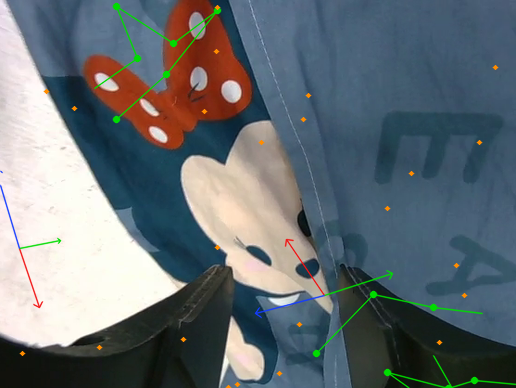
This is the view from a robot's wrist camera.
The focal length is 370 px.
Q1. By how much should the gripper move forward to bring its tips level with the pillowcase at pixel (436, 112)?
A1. 6.9 centimeters

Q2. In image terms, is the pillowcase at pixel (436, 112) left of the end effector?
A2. No

